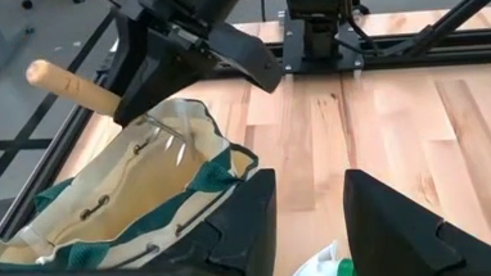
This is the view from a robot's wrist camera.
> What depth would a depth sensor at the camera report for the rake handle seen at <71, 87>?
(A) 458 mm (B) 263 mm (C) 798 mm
(B)
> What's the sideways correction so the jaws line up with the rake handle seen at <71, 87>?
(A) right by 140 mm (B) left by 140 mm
(B)
